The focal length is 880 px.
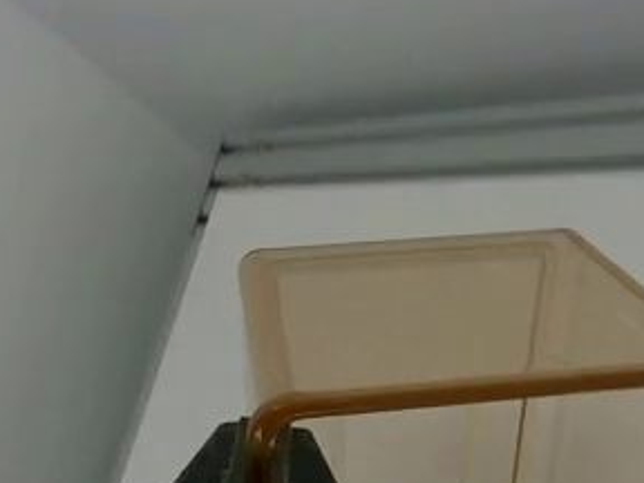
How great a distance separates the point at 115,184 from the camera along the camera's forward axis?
0.71m

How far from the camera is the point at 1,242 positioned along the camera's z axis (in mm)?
630

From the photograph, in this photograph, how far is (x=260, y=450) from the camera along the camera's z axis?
0.432ft

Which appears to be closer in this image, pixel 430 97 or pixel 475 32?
pixel 475 32

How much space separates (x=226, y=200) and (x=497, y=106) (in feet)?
0.69

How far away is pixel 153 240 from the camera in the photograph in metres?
0.74

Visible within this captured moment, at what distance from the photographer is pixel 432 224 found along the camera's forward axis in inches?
20.85

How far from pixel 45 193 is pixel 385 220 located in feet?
0.89

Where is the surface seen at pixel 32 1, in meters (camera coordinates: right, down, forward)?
(-0.198, -0.163, 0.613)

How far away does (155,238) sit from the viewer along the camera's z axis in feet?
2.44

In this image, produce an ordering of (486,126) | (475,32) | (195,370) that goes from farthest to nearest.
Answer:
1. (195,370)
2. (486,126)
3. (475,32)

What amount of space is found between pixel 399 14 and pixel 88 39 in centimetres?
24.7

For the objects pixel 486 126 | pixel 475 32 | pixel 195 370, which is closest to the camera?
pixel 475 32

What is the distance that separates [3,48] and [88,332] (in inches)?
8.64

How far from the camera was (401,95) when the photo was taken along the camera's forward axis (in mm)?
582

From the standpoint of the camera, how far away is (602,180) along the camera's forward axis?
1.571 feet

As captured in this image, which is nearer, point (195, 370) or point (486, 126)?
point (486, 126)

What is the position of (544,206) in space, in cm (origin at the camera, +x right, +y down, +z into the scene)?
(12.3, -1.8, 49.0)

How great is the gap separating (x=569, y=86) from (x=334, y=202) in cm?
16.3

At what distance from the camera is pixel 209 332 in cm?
59.8

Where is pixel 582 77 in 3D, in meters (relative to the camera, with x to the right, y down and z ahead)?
(0.148, -0.092, 0.511)

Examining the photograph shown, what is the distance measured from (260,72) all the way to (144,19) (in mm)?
83
